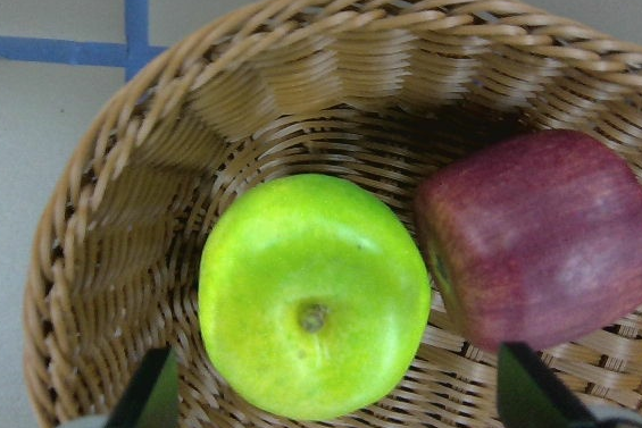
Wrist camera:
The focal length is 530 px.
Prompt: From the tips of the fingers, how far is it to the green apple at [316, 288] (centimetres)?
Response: ~2.1 cm

